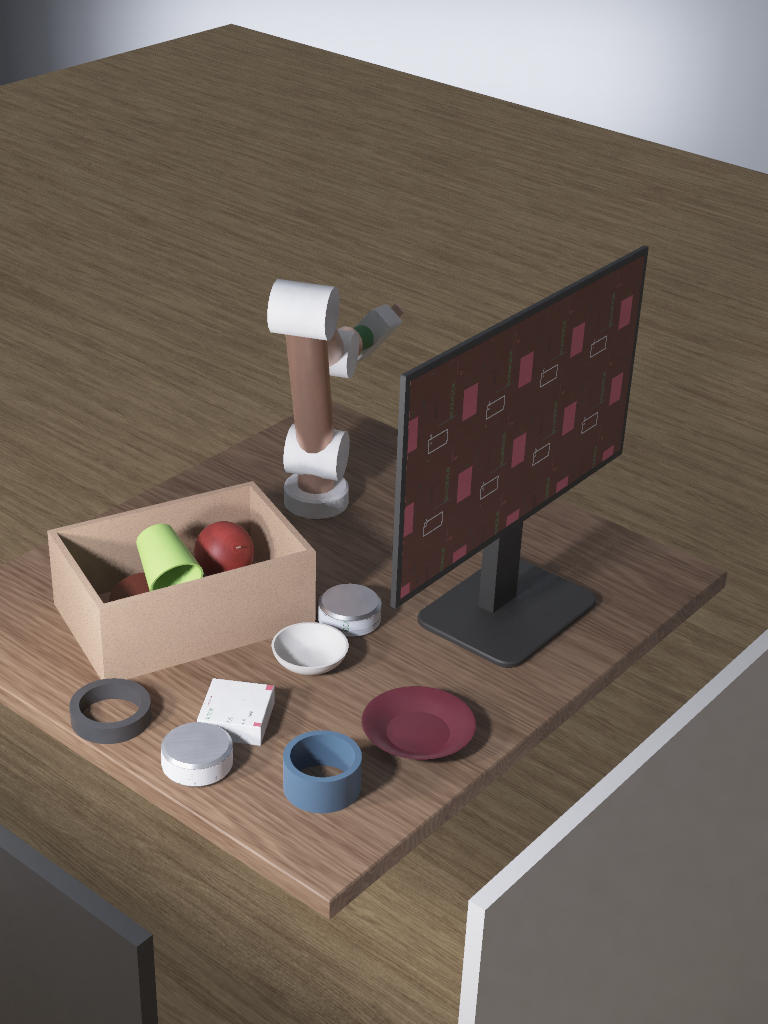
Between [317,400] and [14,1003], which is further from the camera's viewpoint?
[317,400]

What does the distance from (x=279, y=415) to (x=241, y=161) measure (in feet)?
6.778

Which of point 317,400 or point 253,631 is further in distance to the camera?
point 317,400

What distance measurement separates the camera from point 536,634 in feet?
7.119

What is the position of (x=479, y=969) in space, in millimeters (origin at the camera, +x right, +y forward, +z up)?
(96, 1612, -458)

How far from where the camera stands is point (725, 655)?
3669 mm

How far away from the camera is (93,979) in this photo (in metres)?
1.563

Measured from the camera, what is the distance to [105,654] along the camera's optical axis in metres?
2.038

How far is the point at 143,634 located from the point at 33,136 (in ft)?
15.856

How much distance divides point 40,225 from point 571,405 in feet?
12.863

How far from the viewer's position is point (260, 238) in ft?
18.518

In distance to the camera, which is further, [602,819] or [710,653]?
[710,653]

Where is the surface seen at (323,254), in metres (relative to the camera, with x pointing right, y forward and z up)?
(-0.208, 5.543, 0.886)

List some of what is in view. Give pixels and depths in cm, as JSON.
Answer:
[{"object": "box", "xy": [239, 709], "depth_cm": 198.4}]

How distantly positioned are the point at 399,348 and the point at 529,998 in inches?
132.26

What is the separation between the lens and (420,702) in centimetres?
203.8

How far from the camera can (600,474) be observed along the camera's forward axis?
170.86 inches

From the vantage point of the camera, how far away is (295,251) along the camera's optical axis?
5557 millimetres
